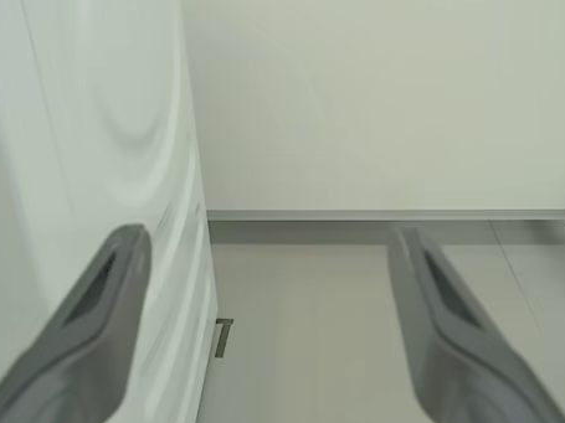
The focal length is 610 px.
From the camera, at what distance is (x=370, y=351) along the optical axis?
0.81 meters

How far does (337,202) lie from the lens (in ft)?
3.23

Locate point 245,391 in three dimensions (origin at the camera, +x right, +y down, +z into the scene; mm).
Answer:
(-46, 219, 754)

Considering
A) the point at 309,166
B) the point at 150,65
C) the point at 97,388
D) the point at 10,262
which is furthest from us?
the point at 309,166

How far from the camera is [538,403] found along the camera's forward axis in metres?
0.07

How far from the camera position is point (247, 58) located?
2.830ft

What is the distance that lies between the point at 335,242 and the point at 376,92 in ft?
0.90

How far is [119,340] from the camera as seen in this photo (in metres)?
0.09

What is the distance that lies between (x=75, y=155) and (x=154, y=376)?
0.23m

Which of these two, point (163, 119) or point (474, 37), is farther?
point (474, 37)

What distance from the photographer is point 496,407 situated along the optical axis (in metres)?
0.07

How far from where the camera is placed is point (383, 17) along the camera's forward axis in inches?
32.44

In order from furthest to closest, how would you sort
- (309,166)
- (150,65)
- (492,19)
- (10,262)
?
(309,166) > (492,19) > (150,65) > (10,262)

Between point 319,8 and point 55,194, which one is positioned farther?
point 319,8

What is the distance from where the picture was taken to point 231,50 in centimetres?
85.5

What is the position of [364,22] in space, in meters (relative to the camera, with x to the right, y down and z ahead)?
(0.111, -0.256, 0.829)

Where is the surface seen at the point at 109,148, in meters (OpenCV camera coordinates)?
(-0.119, -0.043, 0.413)

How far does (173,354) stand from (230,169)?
1.403 feet

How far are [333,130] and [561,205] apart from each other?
375 mm

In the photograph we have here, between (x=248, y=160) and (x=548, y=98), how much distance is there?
0.44 m

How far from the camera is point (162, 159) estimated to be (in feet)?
1.80

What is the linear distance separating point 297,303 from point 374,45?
0.38 metres

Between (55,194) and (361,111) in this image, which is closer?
(55,194)
